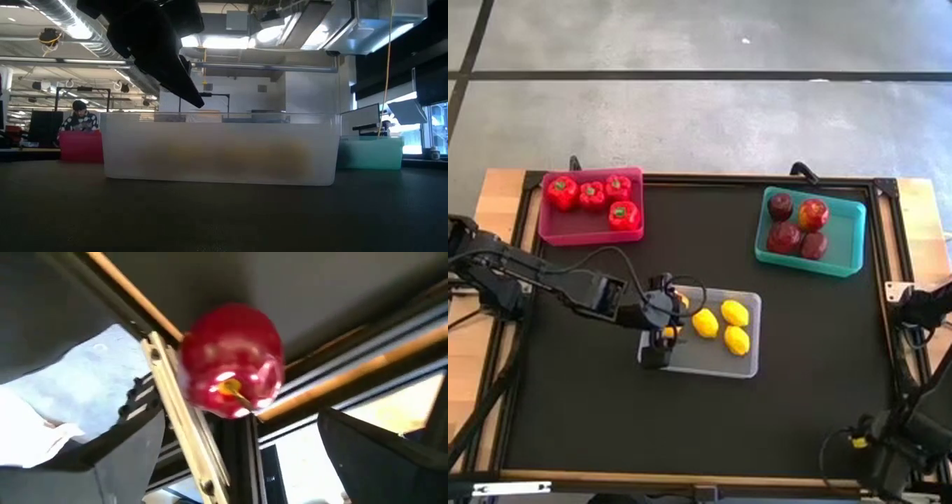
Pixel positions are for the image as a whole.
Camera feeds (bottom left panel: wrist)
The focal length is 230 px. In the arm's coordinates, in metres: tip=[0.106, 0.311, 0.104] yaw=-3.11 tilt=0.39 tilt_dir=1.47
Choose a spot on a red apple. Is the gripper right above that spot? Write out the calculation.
Red apple: at (232, 361)
Where the gripper would land: (245, 384)
Gap right in the picture ≈ -0.007 m
Gap up in the picture ≈ 0.012 m
Picture right, in the arm's axes = (cos(yaw), sin(yaw)) = (cos(-3.11), sin(-3.11)) = (-1.000, -0.032)
Picture up, in the arm's axes = (-sin(yaw), cos(yaw)) = (0.032, -1.000)
Move = gap right × picture right + gap up × picture up = -0.007 × (-1.000, -0.032) + 0.012 × (0.032, -1.000) = (0.007, -0.012) m
Target = tip + move = (0.106, 0.311) + (0.007, -0.012) = (0.113, 0.299) m
Distance to move = √(0.007² + (-0.012)²) = 0.014 m
Lined up (within 0.02 m)? 0.014 < 0.02, so yes
